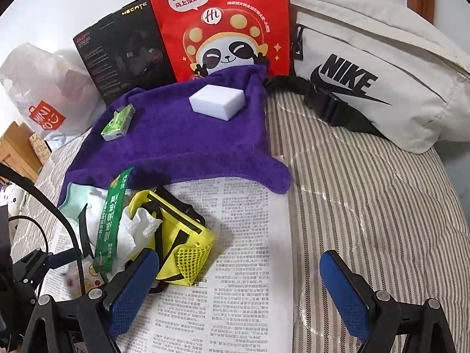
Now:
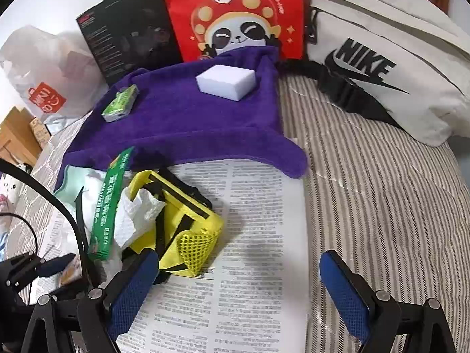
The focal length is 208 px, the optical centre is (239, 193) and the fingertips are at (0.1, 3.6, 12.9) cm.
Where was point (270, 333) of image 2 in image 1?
[259, 335]
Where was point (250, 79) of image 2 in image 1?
[239, 99]
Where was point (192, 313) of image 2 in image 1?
[189, 318]
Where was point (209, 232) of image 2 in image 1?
[202, 246]
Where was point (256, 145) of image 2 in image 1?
[245, 163]
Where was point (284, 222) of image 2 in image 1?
[270, 235]
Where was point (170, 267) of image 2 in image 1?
[168, 277]
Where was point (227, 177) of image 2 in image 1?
[219, 194]
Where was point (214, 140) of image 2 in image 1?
[205, 160]
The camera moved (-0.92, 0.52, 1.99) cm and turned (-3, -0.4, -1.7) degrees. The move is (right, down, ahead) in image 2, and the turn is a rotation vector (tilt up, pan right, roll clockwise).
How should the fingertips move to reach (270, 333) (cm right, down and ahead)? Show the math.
Match in image 1: (259, 335)
Lens distortion: too large to triangulate
Depth by eye ≈ 13.6 cm
Right of the camera ≈ 2.4 cm
Down from the camera ≈ 11.1 cm
Offset = (right, down, depth) - fingertips = (2.4, 11.1, 13.6) - (0.1, 3.6, 12.9) = (2.3, 7.5, 0.7) cm
Is that point where the fingertips would close? no
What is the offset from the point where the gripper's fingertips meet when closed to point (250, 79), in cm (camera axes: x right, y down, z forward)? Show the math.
Match in image 1: (239, 99)
Lens distortion: too large to triangulate
Depth by eye ≈ 27.3 cm
Right of the camera ≈ 1.6 cm
Down from the camera ≈ -16.8 cm
Offset = (right, down, depth) - fingertips = (1.6, -16.8, 27.3) - (0.1, 3.6, 12.9) = (1.5, -20.4, 14.4) cm
Is that point where the fingertips would close? no
